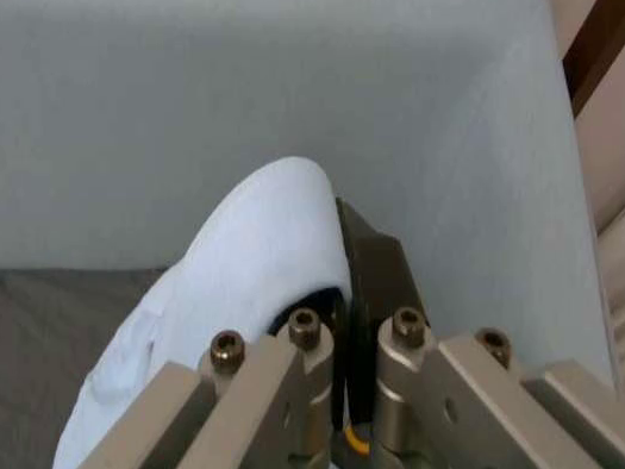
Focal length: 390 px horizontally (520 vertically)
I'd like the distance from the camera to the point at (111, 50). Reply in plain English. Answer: Around 45.4 cm.
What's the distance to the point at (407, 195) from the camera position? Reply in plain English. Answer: The point at (407, 195) sits about 63.1 cm away.
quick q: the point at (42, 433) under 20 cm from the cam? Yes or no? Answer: no
